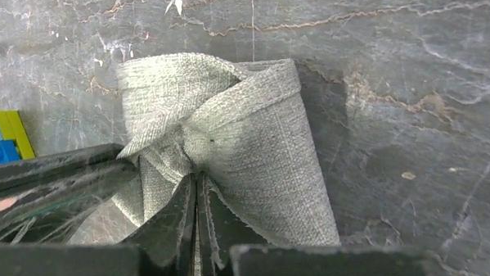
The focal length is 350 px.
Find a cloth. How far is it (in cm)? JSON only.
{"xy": [216, 114], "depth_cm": 11.6}
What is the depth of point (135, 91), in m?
0.132
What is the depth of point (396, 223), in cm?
11.3
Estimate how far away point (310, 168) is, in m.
0.119
